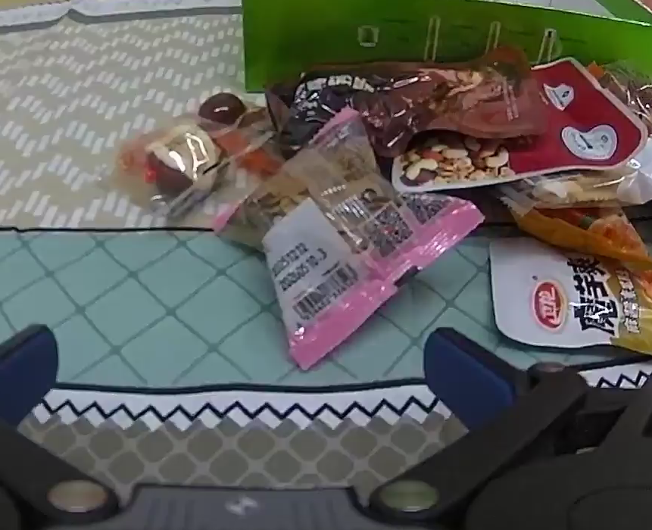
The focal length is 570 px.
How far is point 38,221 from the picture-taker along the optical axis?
23.8 cm

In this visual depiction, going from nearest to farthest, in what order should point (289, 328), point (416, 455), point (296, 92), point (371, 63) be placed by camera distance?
point (416, 455), point (289, 328), point (296, 92), point (371, 63)

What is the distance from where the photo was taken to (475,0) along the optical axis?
28.8 centimetres

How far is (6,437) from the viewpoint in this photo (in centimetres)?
6.7

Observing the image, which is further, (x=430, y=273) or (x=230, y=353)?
(x=430, y=273)

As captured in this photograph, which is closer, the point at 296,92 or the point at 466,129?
the point at 466,129

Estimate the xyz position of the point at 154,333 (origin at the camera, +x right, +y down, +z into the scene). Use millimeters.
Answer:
(-62, 26, 200)

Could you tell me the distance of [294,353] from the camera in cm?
19.4

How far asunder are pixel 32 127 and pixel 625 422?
326mm

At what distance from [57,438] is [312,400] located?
0.281 feet

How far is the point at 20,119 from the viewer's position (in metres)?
0.300

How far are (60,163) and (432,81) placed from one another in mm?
201

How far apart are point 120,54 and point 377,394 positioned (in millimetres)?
312

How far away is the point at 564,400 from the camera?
8.4 cm

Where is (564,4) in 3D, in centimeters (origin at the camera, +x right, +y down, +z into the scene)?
(22.8, -22.8, 44.7)

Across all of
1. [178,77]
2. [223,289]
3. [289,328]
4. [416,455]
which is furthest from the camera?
[178,77]

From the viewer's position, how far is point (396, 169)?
0.240 meters

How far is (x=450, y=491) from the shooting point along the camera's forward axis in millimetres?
66

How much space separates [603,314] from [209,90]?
25.7cm

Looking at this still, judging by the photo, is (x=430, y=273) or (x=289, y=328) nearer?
(x=289, y=328)

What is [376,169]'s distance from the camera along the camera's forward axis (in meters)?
0.217

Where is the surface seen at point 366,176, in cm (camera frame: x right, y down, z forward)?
(1.5, -3.2, 20.7)

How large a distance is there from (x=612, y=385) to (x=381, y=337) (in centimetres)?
9.3
